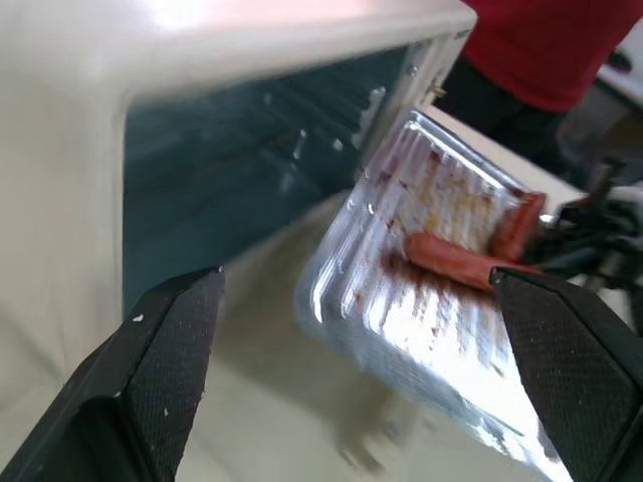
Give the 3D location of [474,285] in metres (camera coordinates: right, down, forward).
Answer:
(0.083, 0.023, 0.214)

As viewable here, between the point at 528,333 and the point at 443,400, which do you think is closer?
the point at 528,333

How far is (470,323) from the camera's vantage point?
0.671ft

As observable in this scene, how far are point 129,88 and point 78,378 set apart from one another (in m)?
0.068

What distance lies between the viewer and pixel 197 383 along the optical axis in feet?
0.271

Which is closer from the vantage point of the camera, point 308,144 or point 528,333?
point 528,333

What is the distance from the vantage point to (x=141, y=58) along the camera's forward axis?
3.78 inches

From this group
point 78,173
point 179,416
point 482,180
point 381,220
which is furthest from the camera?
point 482,180

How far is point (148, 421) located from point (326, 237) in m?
0.140

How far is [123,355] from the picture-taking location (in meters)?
0.063

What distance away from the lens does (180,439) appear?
7.3 cm

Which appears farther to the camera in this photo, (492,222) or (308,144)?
(308,144)

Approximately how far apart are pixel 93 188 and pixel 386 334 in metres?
0.127

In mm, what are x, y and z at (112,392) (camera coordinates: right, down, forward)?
(-30, 22, 57)

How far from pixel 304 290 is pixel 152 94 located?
0.102m

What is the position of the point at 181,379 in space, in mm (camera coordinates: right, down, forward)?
(-27, 26, 75)

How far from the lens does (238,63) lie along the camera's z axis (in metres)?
0.115

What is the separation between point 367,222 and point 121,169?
13.9 centimetres

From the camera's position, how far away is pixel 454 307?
0.208 metres

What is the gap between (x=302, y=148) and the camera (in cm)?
35.6

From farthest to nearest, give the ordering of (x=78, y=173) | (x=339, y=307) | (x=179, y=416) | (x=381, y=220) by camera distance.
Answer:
(x=381, y=220)
(x=339, y=307)
(x=78, y=173)
(x=179, y=416)

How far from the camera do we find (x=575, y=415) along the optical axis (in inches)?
2.77

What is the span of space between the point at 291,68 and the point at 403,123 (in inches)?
7.37
